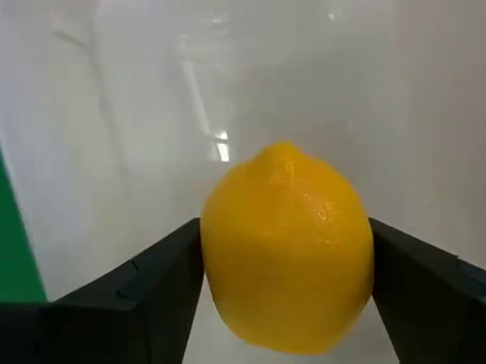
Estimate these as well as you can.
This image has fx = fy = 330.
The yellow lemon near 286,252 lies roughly 0.034 m from the fingertips.
